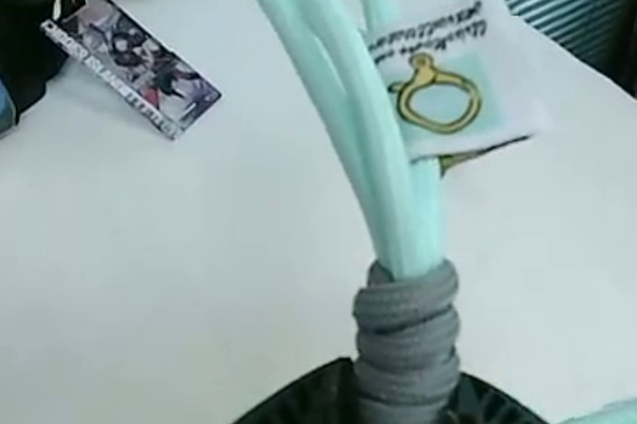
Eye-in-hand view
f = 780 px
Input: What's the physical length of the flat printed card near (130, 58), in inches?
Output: It's about 3.6 in long.
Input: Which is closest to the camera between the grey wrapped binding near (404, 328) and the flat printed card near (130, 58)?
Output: The grey wrapped binding, by the look of it.
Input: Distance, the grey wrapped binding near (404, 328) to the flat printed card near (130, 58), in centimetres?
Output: Just about 40.6 cm.
